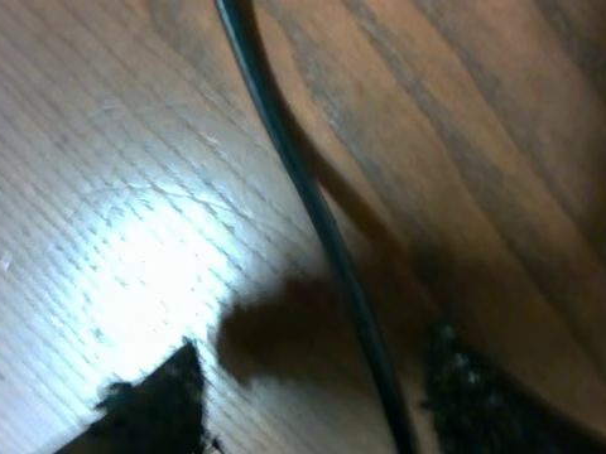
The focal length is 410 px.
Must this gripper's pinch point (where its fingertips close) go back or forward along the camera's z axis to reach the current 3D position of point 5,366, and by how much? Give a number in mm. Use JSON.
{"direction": "forward", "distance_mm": 20}

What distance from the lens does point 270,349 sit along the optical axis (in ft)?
0.338

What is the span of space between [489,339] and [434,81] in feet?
0.197

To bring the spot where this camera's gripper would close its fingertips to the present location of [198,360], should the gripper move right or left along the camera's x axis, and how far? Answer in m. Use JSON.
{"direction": "left", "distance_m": 0.024}

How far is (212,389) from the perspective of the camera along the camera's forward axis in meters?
0.107

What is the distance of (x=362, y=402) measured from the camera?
0.335 feet

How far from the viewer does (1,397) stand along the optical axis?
117 mm

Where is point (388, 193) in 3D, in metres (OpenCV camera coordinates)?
(0.019, -0.008, 0.092)

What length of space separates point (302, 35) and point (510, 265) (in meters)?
0.069

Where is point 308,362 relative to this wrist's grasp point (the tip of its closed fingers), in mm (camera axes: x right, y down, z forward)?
(2, -1, 7)

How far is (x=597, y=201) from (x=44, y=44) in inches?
5.15

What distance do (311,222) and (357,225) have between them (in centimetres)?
1.1

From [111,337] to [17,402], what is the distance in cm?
3.9

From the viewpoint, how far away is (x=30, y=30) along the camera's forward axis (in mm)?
97

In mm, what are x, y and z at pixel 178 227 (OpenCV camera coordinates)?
(-30, 0, 100)

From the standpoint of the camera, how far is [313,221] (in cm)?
9.4

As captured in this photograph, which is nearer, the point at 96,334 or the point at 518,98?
the point at 518,98

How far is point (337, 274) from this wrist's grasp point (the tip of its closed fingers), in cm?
2.5

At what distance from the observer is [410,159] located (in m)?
0.090

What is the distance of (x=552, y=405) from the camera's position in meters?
0.096

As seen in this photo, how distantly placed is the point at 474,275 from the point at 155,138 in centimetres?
8.1

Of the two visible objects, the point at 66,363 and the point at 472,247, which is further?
the point at 66,363

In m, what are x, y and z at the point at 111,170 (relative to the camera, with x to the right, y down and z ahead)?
(-0.047, -0.014, 0.100)

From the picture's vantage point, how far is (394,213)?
93 millimetres
